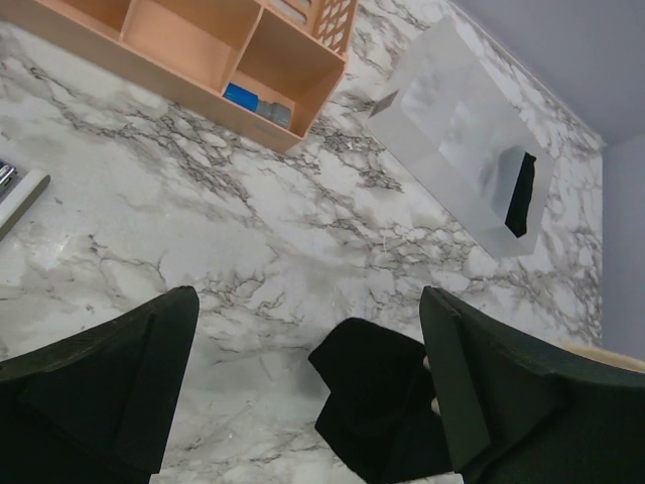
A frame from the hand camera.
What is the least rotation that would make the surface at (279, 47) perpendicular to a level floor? 2°
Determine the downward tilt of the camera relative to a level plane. 56°
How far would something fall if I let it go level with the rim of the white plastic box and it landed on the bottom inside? 5 centimetres
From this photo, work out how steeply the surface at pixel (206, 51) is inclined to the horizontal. 12°
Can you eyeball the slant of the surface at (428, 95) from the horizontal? 0°
